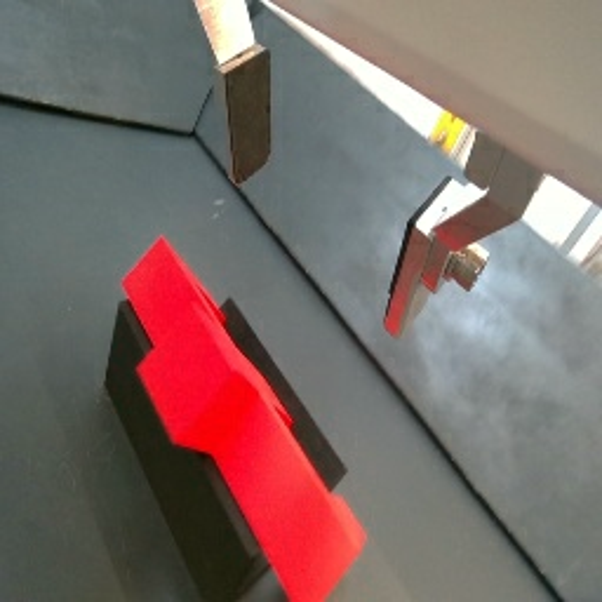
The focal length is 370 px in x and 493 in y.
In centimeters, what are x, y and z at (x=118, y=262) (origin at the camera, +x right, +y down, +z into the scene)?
(-13.8, -2.4, 29.0)

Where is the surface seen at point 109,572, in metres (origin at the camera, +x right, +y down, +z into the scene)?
(-0.083, 0.090, 0.163)

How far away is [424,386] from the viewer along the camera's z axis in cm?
34.6

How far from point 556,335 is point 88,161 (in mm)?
463

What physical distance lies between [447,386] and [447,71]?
0.31 meters

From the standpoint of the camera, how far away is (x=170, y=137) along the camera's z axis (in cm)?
47.6

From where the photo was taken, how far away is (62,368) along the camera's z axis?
212mm

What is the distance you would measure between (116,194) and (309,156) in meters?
0.23

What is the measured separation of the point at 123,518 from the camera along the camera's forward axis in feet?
0.59

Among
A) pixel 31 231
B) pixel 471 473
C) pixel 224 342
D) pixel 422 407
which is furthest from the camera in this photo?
pixel 422 407

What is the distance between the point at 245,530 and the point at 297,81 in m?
0.46

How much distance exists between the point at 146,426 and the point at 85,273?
12.5cm

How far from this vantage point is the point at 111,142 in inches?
15.77

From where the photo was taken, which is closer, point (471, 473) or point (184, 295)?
point (184, 295)

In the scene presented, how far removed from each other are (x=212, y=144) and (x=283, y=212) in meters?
0.14

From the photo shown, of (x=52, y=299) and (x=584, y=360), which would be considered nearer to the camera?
(x=52, y=299)

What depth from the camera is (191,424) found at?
0.446 feet

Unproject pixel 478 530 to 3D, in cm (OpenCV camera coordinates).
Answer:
(14.7, 13.5, 29.0)

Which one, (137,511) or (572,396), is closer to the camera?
(137,511)

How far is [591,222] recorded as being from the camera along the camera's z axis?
0.40 meters

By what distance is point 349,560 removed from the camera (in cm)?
14.0

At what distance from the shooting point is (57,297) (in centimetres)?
24.1

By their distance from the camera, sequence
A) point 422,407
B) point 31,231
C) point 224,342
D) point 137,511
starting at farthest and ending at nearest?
point 422,407 → point 31,231 → point 137,511 → point 224,342
